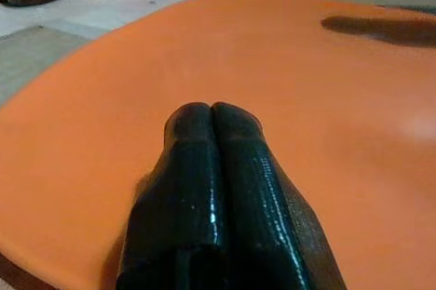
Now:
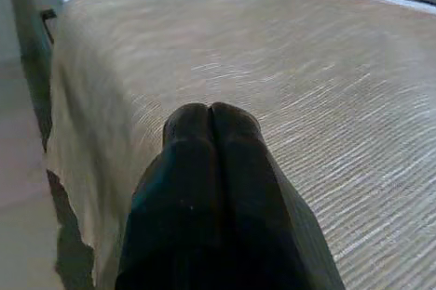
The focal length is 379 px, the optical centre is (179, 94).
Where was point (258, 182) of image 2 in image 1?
on the gripper
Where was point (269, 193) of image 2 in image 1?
on the gripper
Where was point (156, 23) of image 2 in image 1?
out of view
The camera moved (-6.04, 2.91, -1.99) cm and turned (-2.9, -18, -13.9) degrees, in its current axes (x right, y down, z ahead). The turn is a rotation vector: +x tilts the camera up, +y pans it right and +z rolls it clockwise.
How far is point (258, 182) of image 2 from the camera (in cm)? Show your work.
Same point in image 1: it moves with the camera, so can't triangulate
Depth ≈ 6.5 cm
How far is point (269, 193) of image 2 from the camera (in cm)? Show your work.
Same point in image 1: it moves with the camera, so can't triangulate
Depth ≈ 6.4 cm
